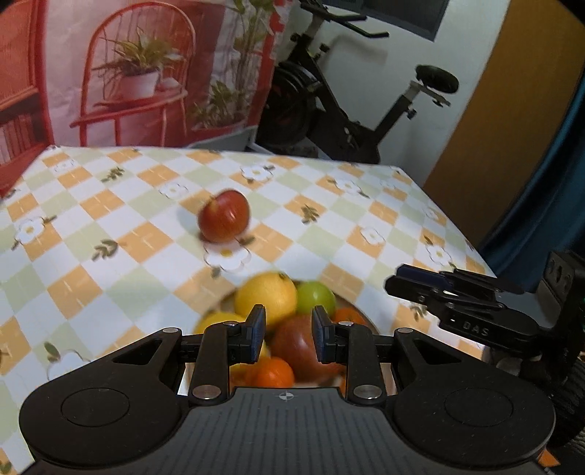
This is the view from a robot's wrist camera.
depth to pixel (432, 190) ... 90.2 cm.
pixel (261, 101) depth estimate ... 133.4 cm.
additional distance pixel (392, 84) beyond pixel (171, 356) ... 121.1 cm.
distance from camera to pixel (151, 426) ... 4.4 cm.
